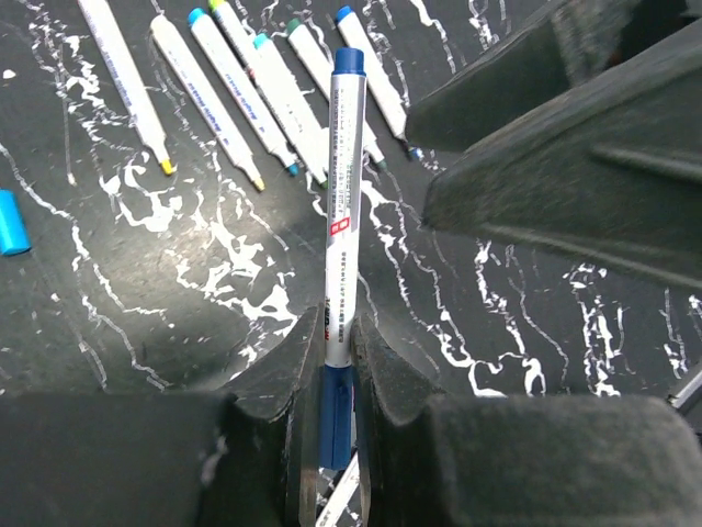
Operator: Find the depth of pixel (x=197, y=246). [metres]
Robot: Around 0.249 meters.
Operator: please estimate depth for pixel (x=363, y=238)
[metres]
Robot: Around 0.288 meters.
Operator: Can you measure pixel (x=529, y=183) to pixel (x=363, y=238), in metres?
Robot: Around 0.200 meters.
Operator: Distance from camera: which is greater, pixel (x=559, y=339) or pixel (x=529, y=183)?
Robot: Pixel (x=559, y=339).
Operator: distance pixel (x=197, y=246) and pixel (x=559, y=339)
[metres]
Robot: Around 0.286 meters.
